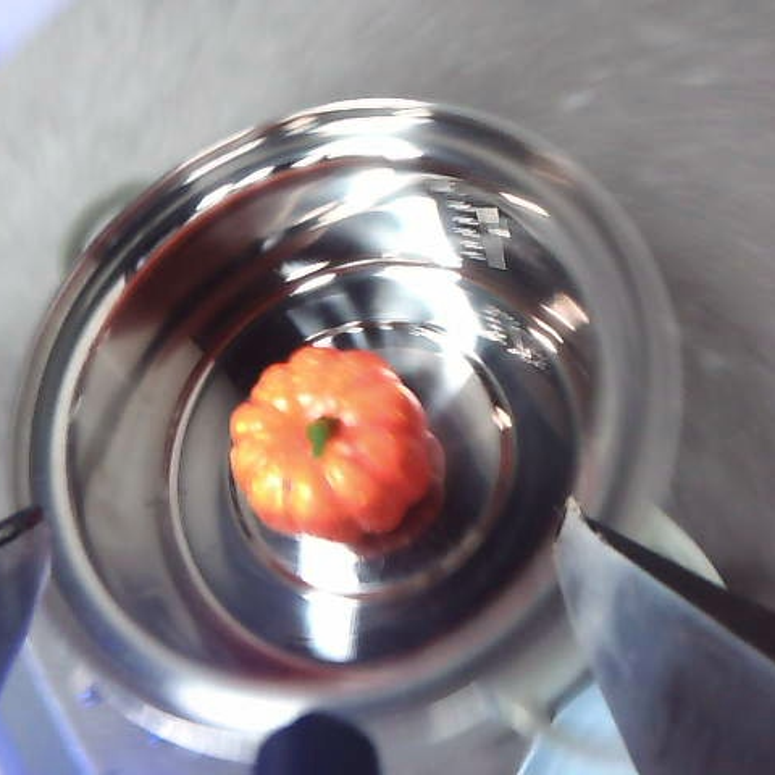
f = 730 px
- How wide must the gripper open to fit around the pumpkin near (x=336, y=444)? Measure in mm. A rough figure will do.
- about 84 mm
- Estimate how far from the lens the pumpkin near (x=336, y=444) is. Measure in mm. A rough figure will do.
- about 268 mm
